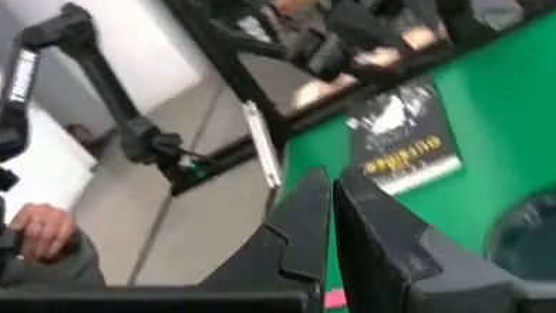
The black book at pixel (403, 141), left or right of the fingertips, and how much? No need to be exact. Don't use digits.
=> right by one hundred seven millimetres
how far ahead along the gripper direction is the black book at pixel (403, 141)
No need to be exact. Don't use digits.
=> three hundred seventy millimetres
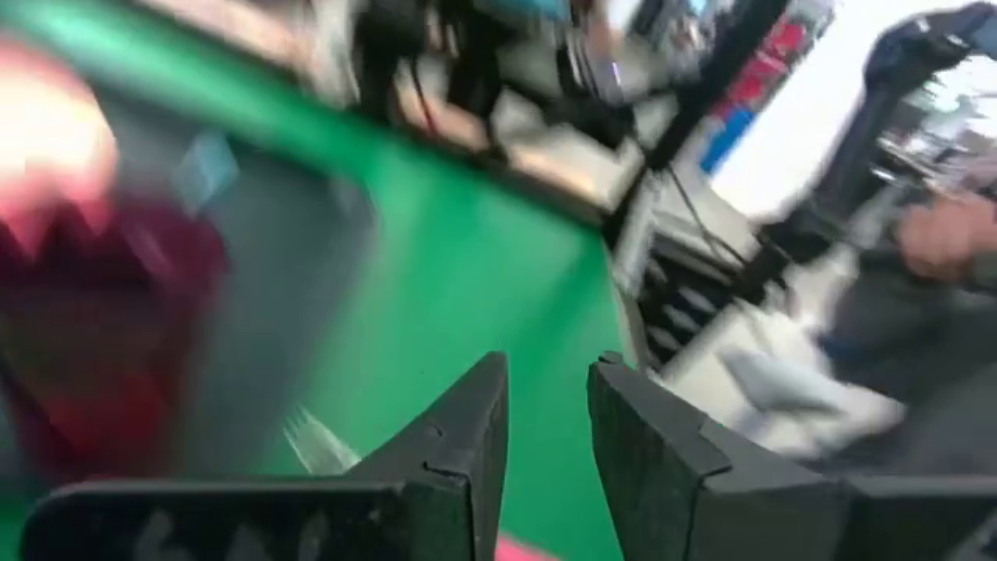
The fork, left or right of the fingertips, and how much? No need to be exact. Don't use digits.
=> left by one hundred fourteen millimetres
how far ahead along the gripper direction is the fork
No need to be exact. Don't use digits.
=> one hundred forty-one millimetres
